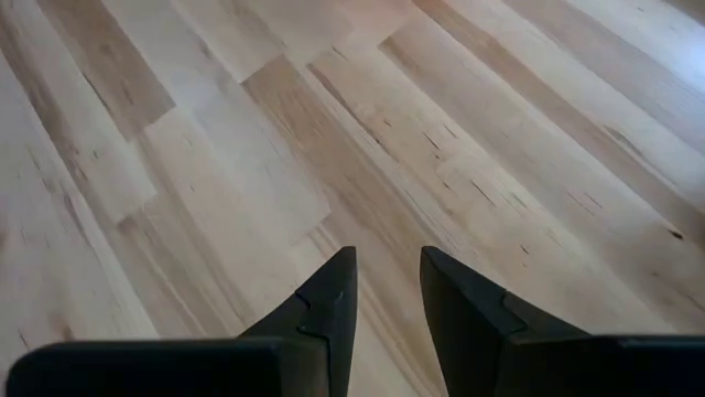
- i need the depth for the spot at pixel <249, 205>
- 226 mm
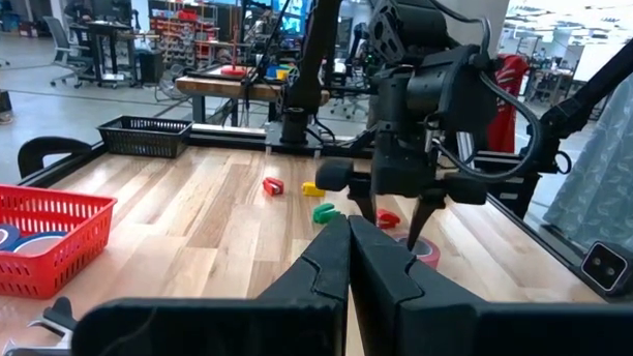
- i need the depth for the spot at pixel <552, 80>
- 3314 mm
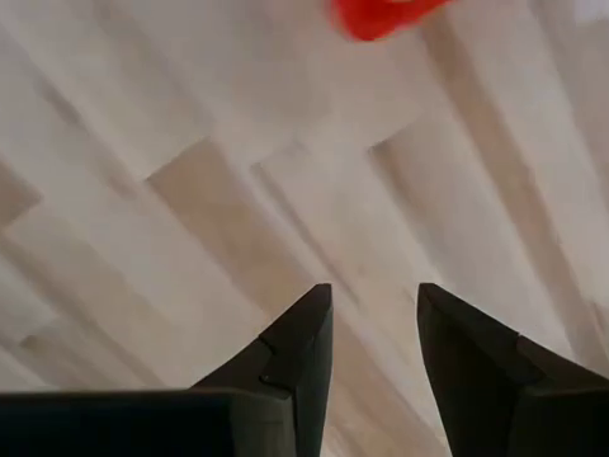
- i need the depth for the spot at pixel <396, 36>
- 158 mm
